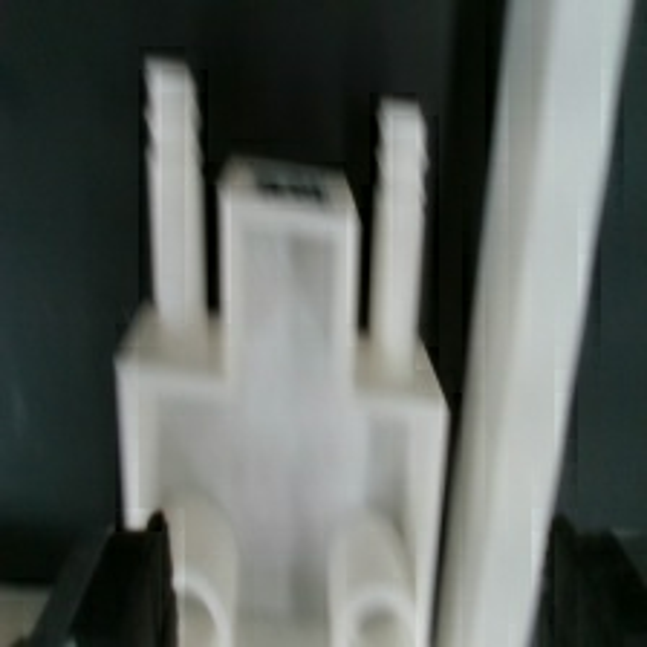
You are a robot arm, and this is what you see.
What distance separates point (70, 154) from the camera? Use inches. 5.9 in
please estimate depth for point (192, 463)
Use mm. 166 mm
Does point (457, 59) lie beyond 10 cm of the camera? yes
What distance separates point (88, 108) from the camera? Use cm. 14.8 cm
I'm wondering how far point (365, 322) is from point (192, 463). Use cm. 6.9 cm
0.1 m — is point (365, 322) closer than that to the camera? no
